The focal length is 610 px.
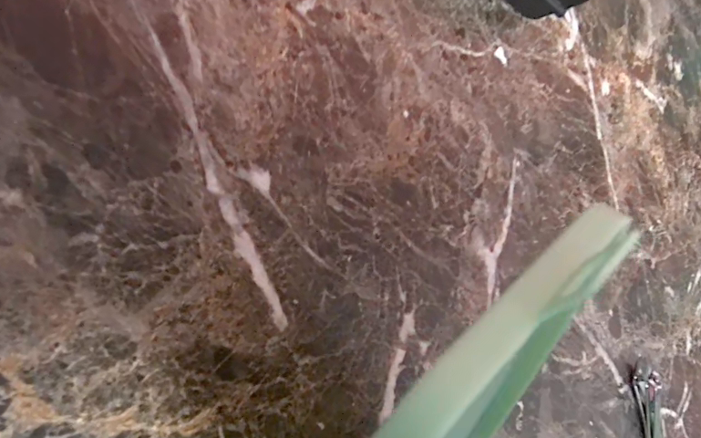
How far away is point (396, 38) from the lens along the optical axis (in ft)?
0.749

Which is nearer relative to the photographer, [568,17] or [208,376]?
[208,376]

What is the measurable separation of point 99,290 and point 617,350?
294 millimetres

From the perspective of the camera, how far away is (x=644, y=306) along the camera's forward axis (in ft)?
1.225

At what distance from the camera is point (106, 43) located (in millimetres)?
149

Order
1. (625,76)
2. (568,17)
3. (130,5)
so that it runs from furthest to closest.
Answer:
(625,76), (568,17), (130,5)

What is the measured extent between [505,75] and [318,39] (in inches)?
4.27

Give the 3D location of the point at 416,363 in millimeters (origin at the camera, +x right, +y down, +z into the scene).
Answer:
(23, 50, 223)

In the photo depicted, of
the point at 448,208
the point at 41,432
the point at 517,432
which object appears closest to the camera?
the point at 41,432

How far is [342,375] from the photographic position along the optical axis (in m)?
0.196

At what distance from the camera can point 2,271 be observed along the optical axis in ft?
0.415

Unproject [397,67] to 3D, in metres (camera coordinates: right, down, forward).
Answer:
(0.015, -0.048, 0.227)

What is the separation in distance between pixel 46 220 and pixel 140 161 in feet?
0.092

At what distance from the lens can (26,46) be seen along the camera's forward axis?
0.136m

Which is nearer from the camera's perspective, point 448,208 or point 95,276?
point 95,276

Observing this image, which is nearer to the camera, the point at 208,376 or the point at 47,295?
the point at 47,295

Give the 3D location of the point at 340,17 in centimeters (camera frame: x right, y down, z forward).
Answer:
(-0.5, -6.0, 20.9)

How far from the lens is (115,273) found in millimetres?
145

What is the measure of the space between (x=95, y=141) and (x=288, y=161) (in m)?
0.060

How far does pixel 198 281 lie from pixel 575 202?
0.219 metres

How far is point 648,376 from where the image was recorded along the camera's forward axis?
1.219ft

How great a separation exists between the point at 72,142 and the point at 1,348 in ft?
0.153

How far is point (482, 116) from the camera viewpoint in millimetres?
264
